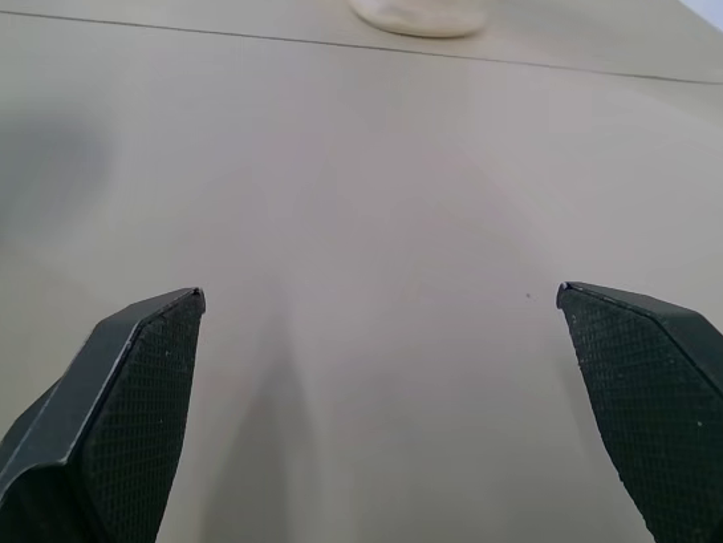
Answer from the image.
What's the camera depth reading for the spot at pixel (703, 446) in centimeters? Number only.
6.6
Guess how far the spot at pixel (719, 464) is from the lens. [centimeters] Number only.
6.3
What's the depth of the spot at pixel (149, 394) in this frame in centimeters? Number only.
7.1
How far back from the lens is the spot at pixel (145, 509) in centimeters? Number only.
6.7
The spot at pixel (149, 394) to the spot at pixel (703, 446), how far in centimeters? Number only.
7.2
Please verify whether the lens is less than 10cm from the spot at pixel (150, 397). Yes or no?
Yes.
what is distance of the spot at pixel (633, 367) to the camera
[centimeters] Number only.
8.0
